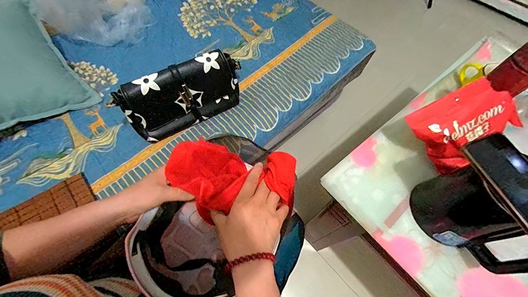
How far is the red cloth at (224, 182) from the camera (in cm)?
37.5
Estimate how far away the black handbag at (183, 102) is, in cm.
57.5
